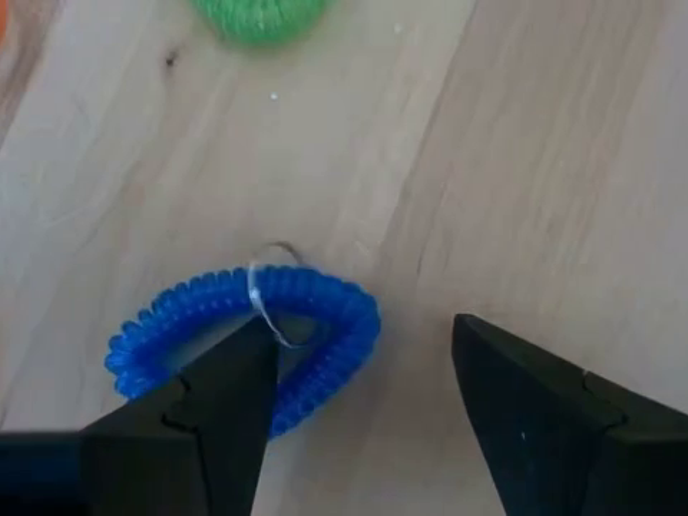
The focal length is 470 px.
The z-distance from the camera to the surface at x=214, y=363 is 7.7 cm.
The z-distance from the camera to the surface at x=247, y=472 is 8.0 cm.
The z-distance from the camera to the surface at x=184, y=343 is 10.6 cm.
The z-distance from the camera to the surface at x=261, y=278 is 10.1 cm.
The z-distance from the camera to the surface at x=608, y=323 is 11.6 cm.
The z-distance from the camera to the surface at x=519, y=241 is 11.5 cm.
